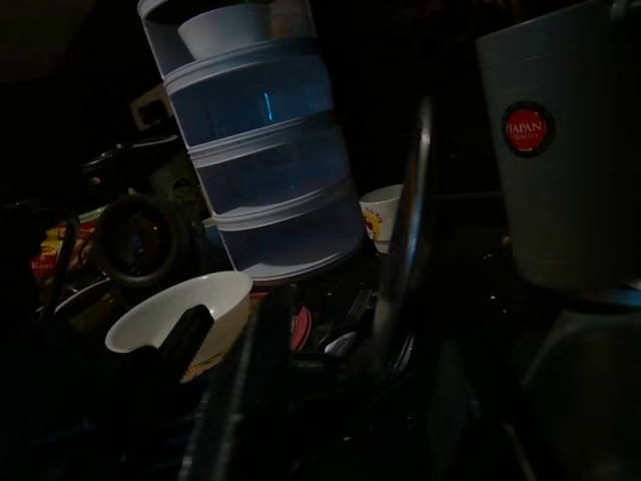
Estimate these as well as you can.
Input: how far is the point at (614, 193) from the point at (207, 292) in real life
1) 594 millimetres 2) 420 millimetres
Output: 2
Input: Measured from the camera, is the point at (545, 51) farther than the point at (231, 72)?
1) Yes 2) No
Output: 2
Input: How far are the point at (614, 27) and the point at (628, 189) from each other?
1) 247 millimetres 2) 61 millimetres 3) 122 millimetres
Output: 3
Input: Roughly how much farther back than the point at (628, 189) is the point at (207, 292)?
1) 240 millimetres 2) 166 millimetres 3) 346 millimetres 4) 115 millimetres
Output: 2
